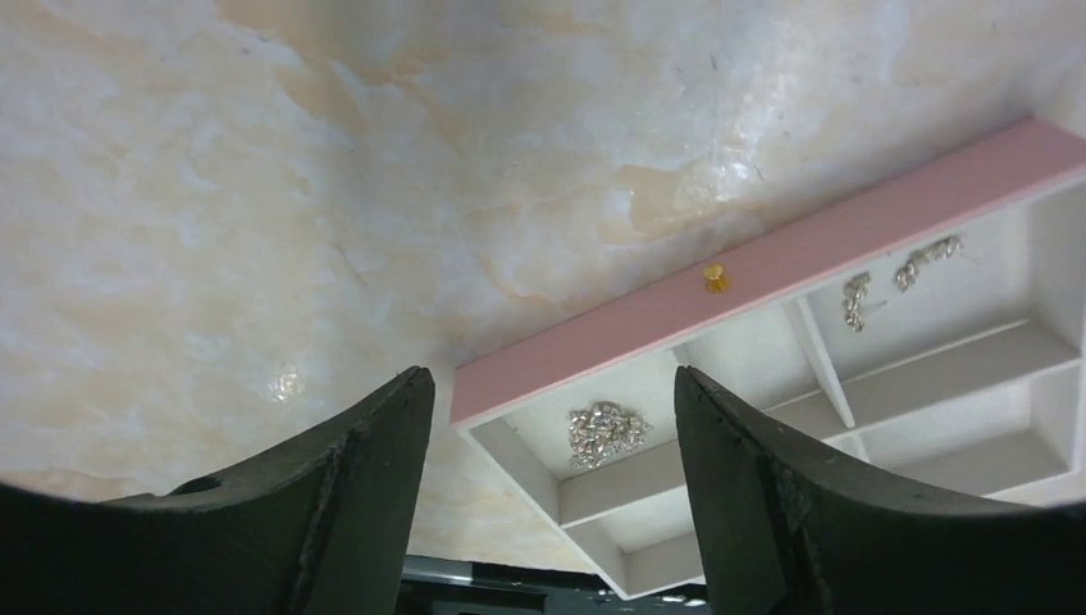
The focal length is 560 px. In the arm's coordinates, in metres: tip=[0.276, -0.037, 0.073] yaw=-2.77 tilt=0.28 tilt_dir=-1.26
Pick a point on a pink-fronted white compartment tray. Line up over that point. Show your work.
Pink-fronted white compartment tray: at (770, 274)
Where the gripper would land: (549, 265)
Offset right in the picture ≈ 0.073 m
Offset up in the picture ≈ 0.007 m
Picture right, in the arm's axes = (cos(yaw), sin(yaw)) = (cos(-2.77), sin(-2.77)) = (-0.932, -0.363)
Picture up, in the arm's axes = (-sin(yaw), cos(yaw)) = (0.363, -0.932)
Move = offset right × picture right + offset up × picture up = 0.073 × (-0.932, -0.363) + 0.007 × (0.363, -0.932) = (-0.065, -0.033) m
New position = tip + move = (0.276, -0.037) + (-0.065, -0.033) = (0.211, -0.070) m
Length of the move = √((-0.065)² + (-0.033)²) = 0.073 m
Lined up already (within 0.02 m)? 0.073 ≥ 0.02, so no
